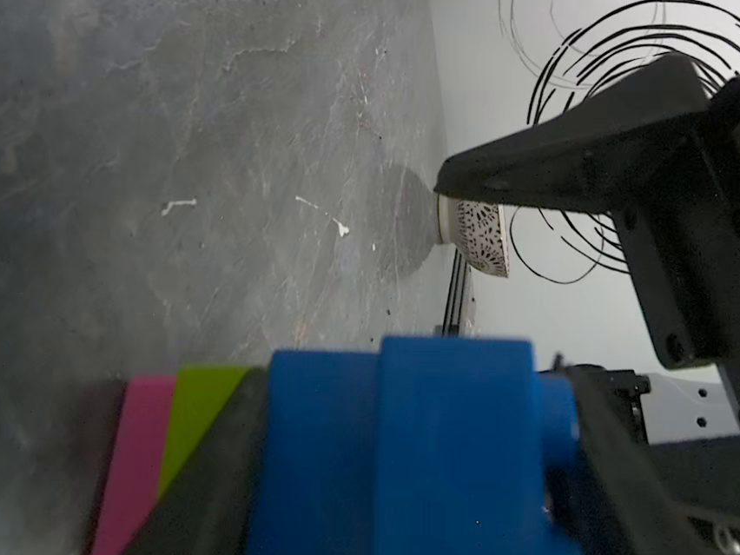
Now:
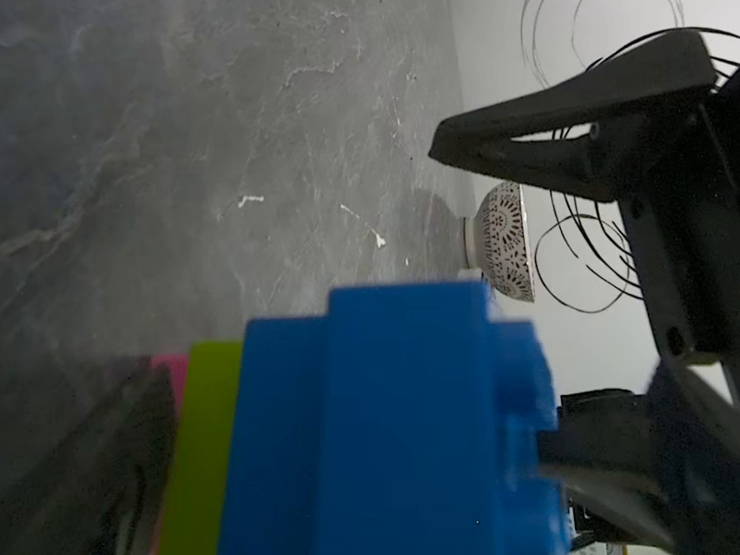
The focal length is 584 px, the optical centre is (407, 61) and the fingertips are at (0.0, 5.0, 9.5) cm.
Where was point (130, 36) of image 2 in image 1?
[1, 22]
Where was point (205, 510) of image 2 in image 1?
out of view
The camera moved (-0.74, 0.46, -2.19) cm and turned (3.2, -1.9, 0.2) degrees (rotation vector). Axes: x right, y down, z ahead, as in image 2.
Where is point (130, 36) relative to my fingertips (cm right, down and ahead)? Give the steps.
Same point in image 1: (1, 22)
Lens distortion: small
Without the rotation = (1, 22) rotated by (-3.2, 1.9, -0.2) degrees = (30, 57)
Shift in x = 30 - 130 = -100 px
Pixels from centre = 30 - 407 = -377 px
Depth = (focal length * move right - pixels from centre * move ahead) / shift = (584 * (-0.74) - (-377) * (-2.19)) / (-100) = (-432.16 - 825.63) / (-100) = -1257.79 / (-100) = 12.6 cm
Right of the camera = (x - centre x) * depth / focal length = (130 - 407) * 12.6 / 584 = -6.0 cm
Down from the camera = (y - centre y) * depth / focal length = (36 - 61) * 12.6 / 584 = -0.5 cm
Offset = (right, down, depth) - fingertips = (-6.0, -0.5, 12.6) - (0.0, 5.0, 9.5) = (-6.0, -5.5, 3.1) cm
Would closing now pinch that exact spot? no
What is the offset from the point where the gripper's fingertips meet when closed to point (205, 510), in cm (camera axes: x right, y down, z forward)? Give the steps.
Same point in image 1: out of view, so can't triangulate
Depth ~ 8.9 cm
Right of the camera ~ -3.1 cm
Down from the camera ~ 6.4 cm
Offset = (right, down, depth) - fingertips = (-3.1, 6.4, 8.9) - (0.0, 5.0, 9.5) = (-3.1, 1.4, -0.6) cm
Would closing now pinch that exact spot? maybe
